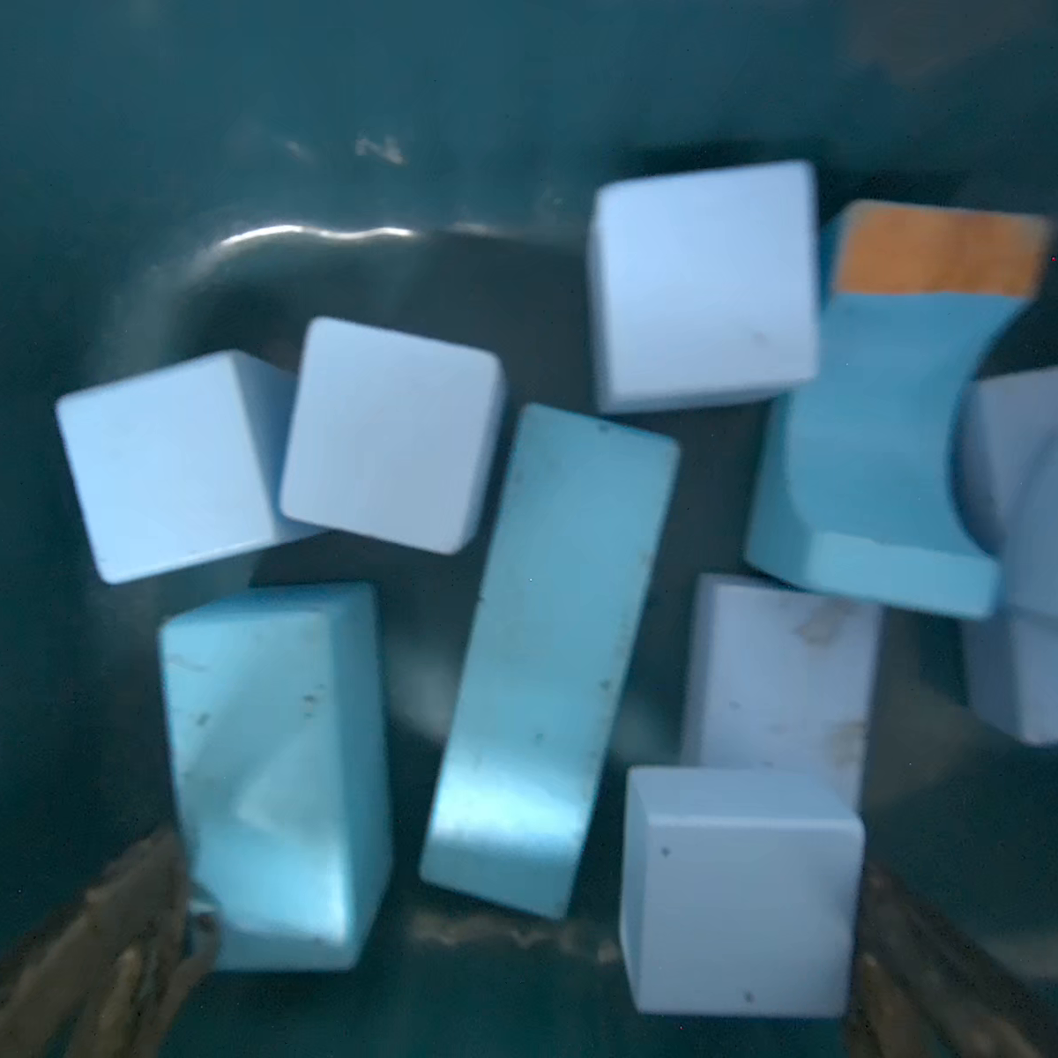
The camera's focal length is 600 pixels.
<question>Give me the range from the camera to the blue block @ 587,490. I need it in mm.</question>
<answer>107 mm.</answer>
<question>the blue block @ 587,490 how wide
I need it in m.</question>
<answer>0.029 m.</answer>
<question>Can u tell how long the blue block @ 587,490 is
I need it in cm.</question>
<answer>8.7 cm.</answer>
